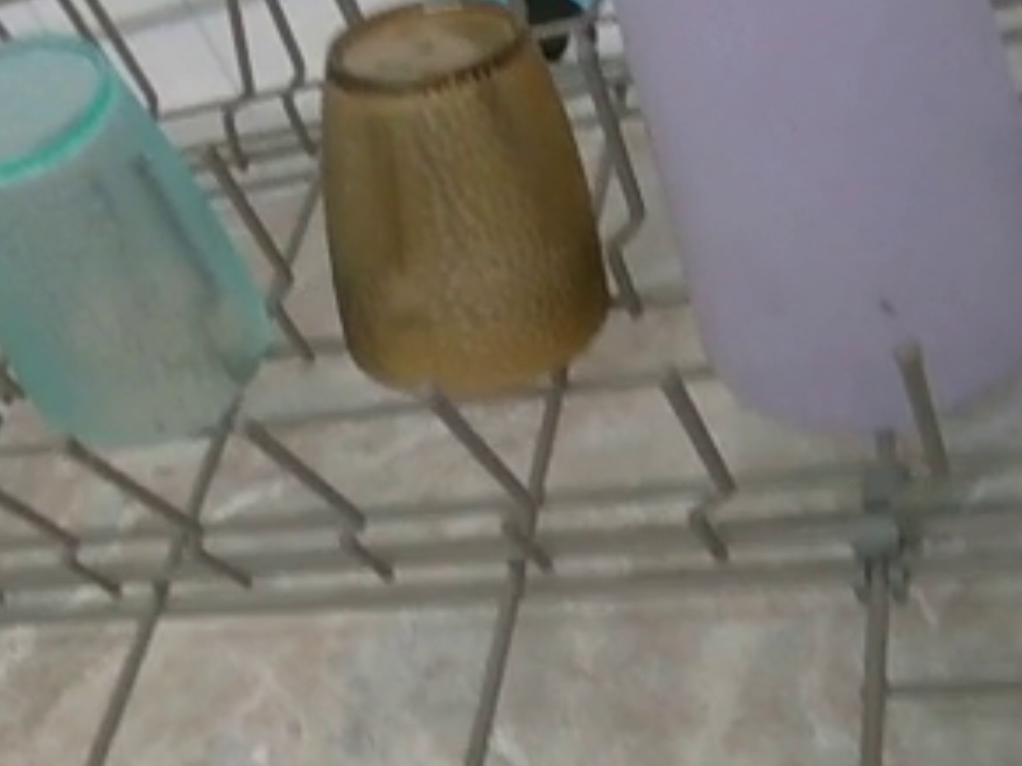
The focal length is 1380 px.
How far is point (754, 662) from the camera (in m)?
0.342
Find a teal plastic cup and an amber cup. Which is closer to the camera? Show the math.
Teal plastic cup: at (117, 299), depth ≈ 36.6 cm
Amber cup: at (460, 222), depth ≈ 32.3 cm
Comparison: 32.3 < 36.6
Answer: amber cup
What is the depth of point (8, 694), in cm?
43.5
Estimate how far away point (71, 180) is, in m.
0.339
